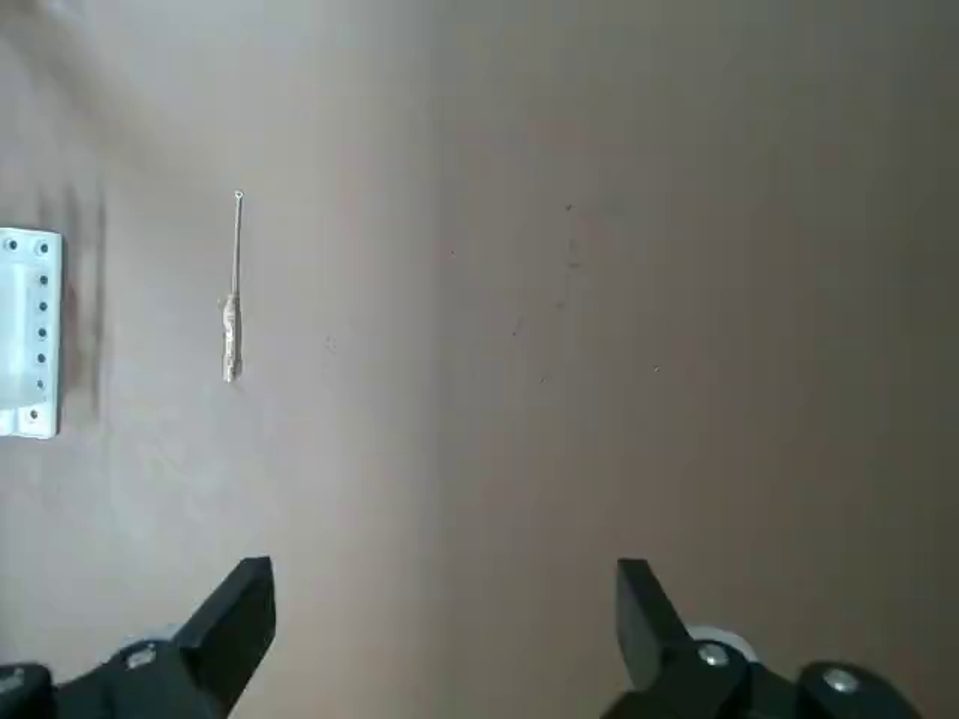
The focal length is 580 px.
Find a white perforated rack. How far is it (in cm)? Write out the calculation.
Position in the image: (32, 253)
Opposite edges: (31, 231), (31, 436)
Apparent span = 436 - 231 = 205 px
Physical span ≈ 21.5 cm
Distance from the camera = focal length * physical span / apparent span = 580 * 21.5 / 205 = 60.8 cm
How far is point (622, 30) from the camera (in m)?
0.553
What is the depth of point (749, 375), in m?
0.576
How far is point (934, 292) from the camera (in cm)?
55.7
